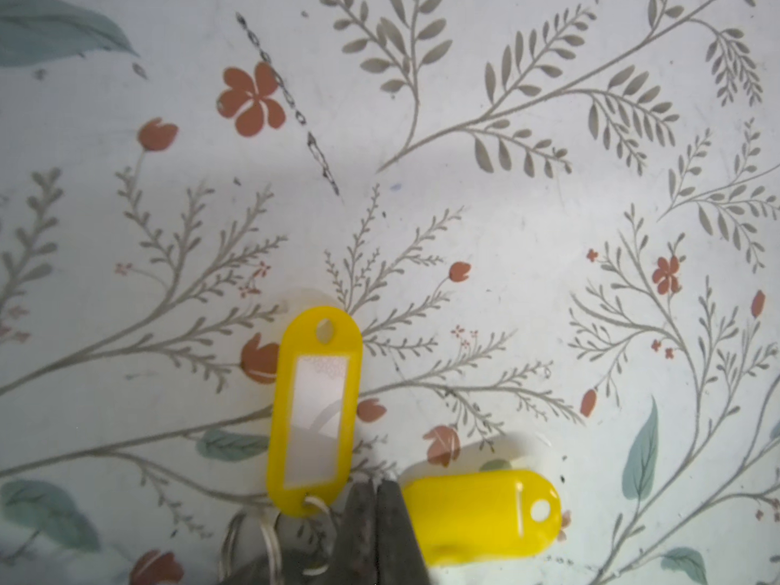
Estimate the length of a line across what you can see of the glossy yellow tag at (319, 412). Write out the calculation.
True size ≈ 2.1 cm
Edge pixels: (273, 407), (355, 416)
Size in the image = sqrt((355 - 273)^2 + (416 - 407)^2) = 82 px
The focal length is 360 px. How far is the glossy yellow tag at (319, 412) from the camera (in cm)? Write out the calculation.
Distance from the camera = focal length * true size / size in the image = 360 * 2.1 / 82 = 9.2 cm
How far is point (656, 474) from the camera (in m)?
0.127
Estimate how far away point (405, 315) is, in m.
0.102
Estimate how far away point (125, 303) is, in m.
0.084
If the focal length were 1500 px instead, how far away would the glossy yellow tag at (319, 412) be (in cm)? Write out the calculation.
Distance from the camera = focal length * true size / size in the image = 1500 * 2.1 / 82 = 38.4 cm
